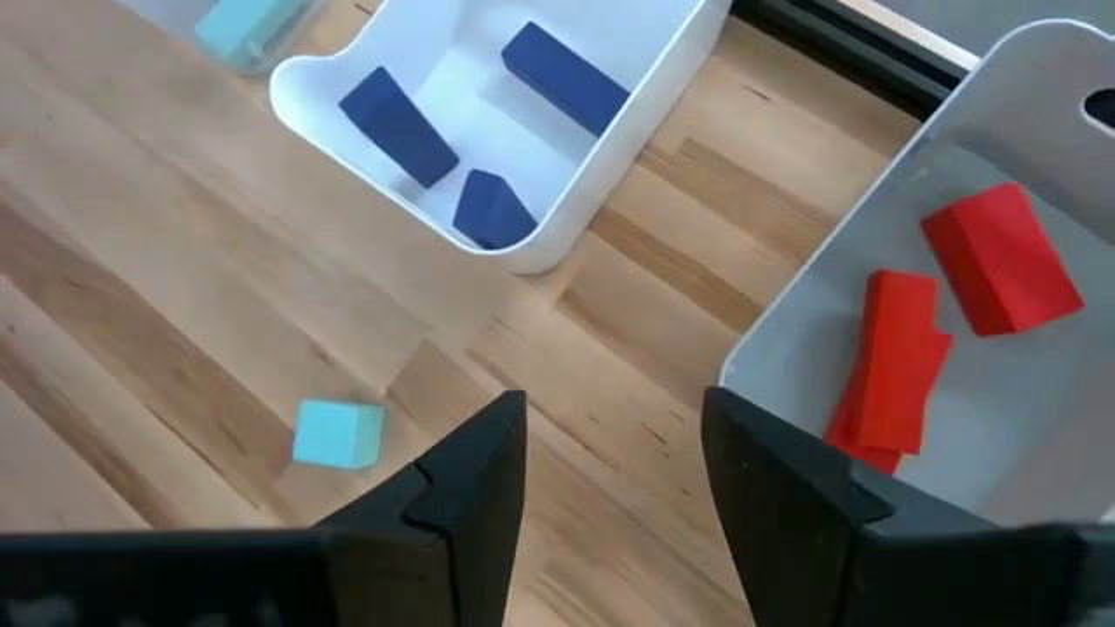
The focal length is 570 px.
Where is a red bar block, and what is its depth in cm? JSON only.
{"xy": [993, 249], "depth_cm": 23.9}
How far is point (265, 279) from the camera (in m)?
0.313
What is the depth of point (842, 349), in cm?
27.0
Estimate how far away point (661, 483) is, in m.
0.272
